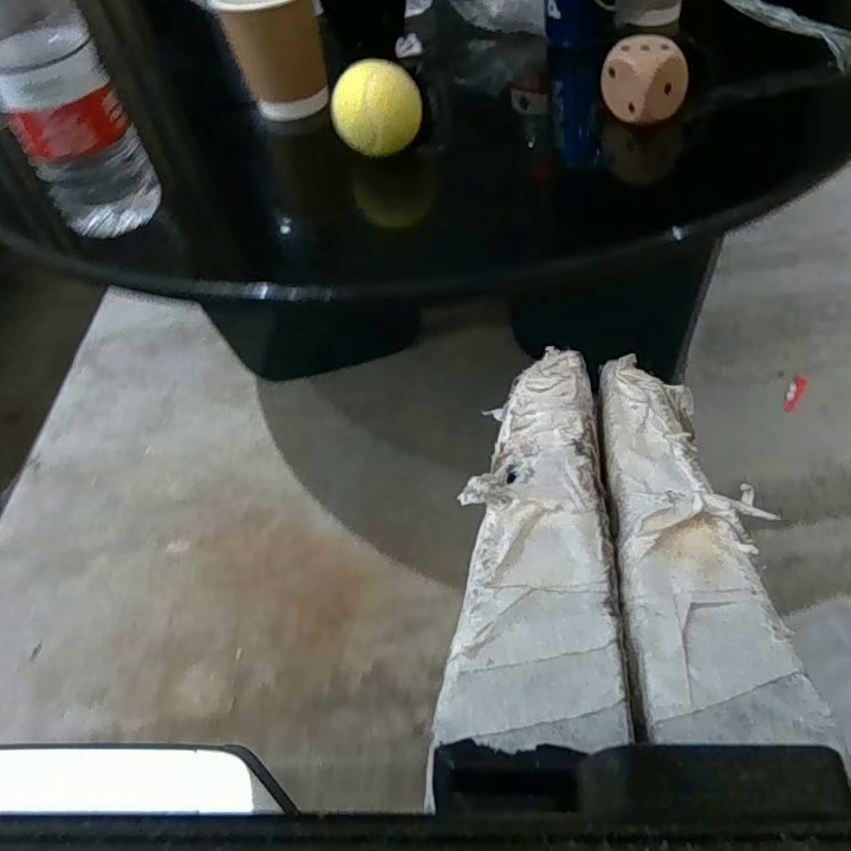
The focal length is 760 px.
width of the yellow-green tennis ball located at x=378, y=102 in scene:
6.7 centimeters
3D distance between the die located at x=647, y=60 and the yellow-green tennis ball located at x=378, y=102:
20.4 centimeters
